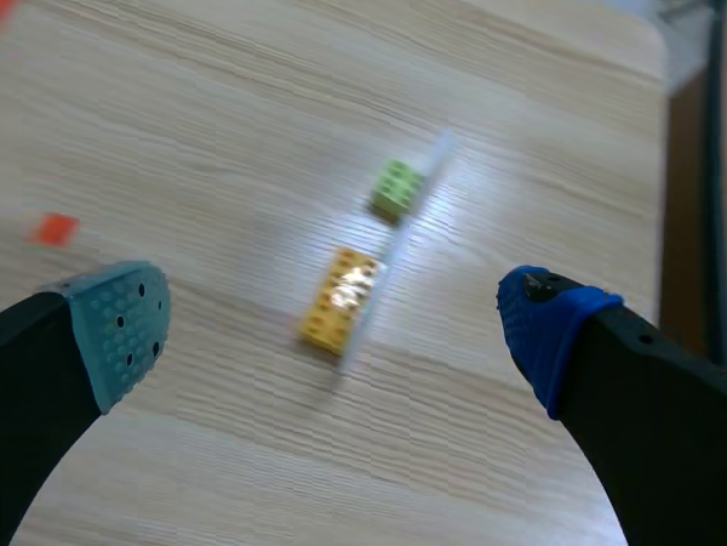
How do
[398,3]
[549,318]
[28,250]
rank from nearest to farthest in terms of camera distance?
[549,318], [28,250], [398,3]

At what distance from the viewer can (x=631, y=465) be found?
0.079 metres

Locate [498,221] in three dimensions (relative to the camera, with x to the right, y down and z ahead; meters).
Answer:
(0.108, -0.041, 0.375)

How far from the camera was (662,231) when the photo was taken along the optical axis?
0.419 metres

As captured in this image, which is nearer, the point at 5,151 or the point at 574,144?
the point at 5,151

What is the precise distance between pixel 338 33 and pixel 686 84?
0.386 meters

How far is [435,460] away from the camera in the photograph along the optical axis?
0.308 meters

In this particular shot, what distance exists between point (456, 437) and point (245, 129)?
27.0cm

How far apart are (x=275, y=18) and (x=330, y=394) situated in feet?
1.022

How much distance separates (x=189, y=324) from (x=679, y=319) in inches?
15.43

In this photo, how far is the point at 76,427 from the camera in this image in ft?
0.318

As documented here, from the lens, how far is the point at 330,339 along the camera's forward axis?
318mm

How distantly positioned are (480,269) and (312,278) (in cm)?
12.7

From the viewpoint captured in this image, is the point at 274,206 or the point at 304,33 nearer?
the point at 274,206

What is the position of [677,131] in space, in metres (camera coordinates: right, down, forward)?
(0.320, -0.144, 0.467)

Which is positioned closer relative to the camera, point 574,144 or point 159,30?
point 159,30

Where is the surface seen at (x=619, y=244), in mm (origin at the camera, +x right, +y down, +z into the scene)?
(215, -24, 389)

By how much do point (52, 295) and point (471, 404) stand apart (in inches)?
11.05

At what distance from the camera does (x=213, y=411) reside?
0.294 metres

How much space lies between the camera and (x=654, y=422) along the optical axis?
0.073 m

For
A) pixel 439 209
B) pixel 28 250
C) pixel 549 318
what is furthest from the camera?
pixel 439 209

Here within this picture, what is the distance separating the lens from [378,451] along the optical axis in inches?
11.95

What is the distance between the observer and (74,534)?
0.261 m
